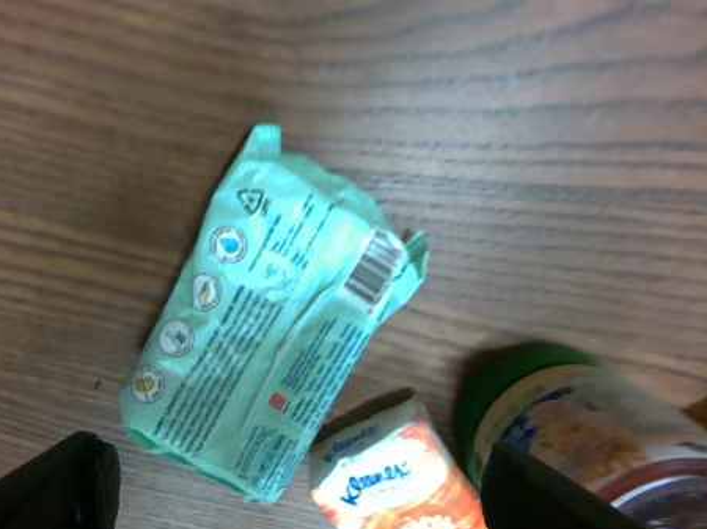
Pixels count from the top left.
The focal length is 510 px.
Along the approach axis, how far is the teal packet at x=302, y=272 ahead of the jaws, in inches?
~4 in
